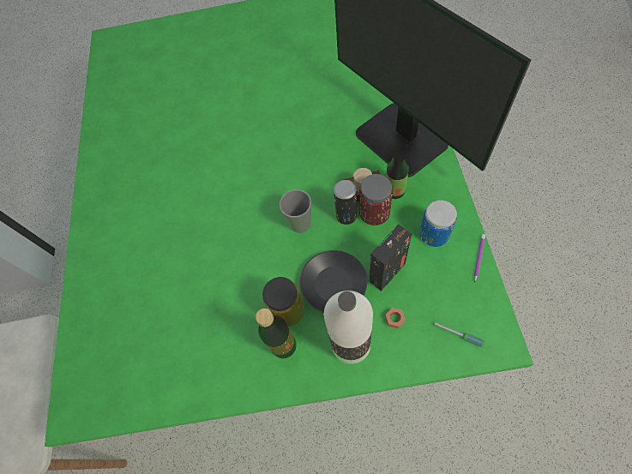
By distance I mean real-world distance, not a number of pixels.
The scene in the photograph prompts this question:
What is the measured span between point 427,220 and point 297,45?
801mm

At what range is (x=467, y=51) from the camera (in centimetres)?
84.8

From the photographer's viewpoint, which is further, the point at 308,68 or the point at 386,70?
the point at 308,68

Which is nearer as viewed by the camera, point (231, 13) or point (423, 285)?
point (423, 285)

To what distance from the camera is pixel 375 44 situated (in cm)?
106.3

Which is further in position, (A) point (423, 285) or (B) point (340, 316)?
(A) point (423, 285)

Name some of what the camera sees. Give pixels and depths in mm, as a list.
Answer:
- monitor (425, 74): 984 mm
- jar (437, 223): 999 mm
- cup (295, 207): 1135 mm
- nut (397, 313): 1013 mm

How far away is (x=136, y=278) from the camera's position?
1129 mm

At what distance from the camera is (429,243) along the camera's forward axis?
108.2 centimetres

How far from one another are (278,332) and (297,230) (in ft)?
1.094

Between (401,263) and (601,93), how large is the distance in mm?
1654

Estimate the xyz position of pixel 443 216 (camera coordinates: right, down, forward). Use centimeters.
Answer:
(28.7, -4.6, 100.5)

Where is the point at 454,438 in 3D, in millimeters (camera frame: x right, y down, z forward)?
(459, 666, 1469)

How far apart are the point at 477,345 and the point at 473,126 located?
1.553ft

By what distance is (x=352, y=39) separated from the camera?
1.128 m

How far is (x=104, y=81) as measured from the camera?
146.9cm

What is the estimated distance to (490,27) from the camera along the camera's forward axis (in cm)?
230.0

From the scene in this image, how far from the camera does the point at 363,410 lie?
1.533 metres
